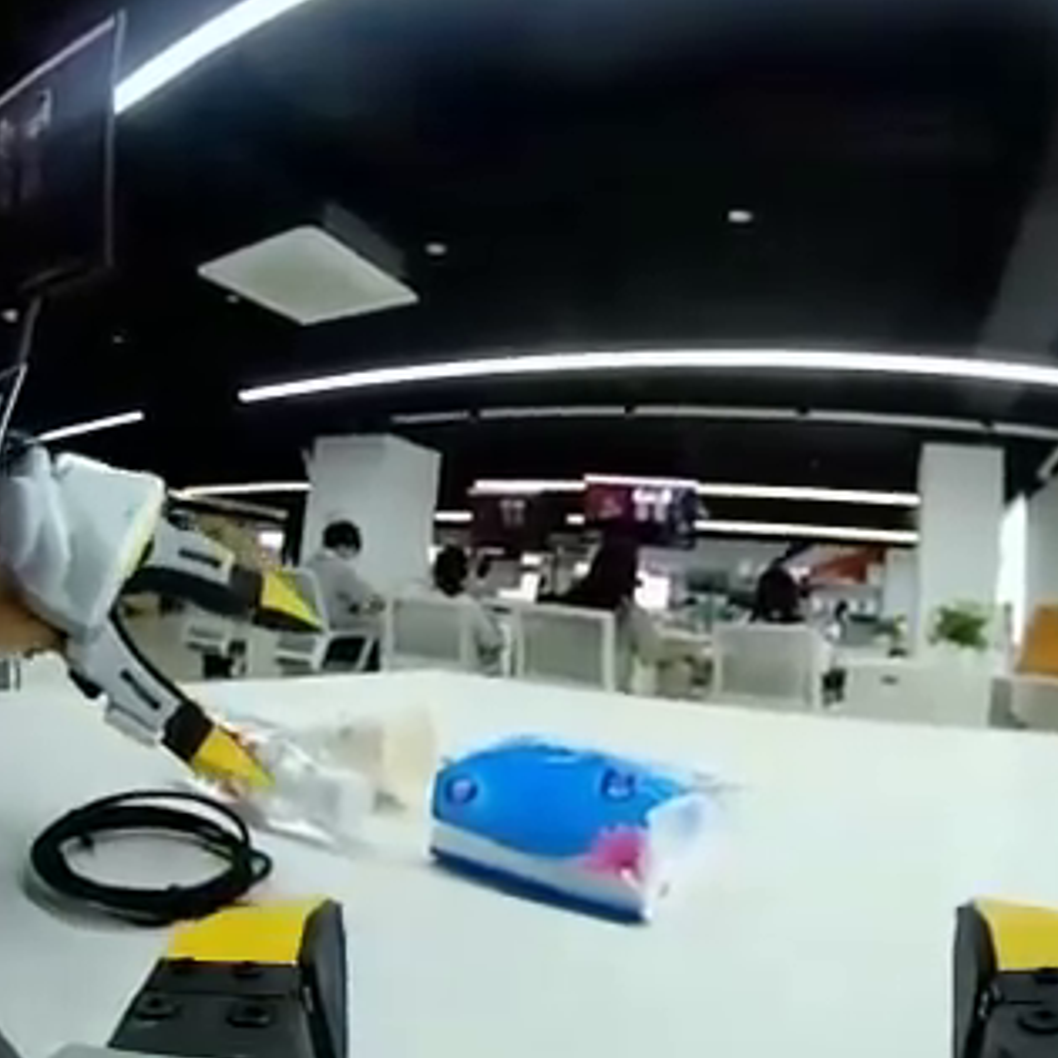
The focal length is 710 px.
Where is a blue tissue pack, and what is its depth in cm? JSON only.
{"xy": [582, 827], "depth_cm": 35.1}
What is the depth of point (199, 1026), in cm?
6.3
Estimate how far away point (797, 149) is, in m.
2.753
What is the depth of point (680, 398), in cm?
553.8
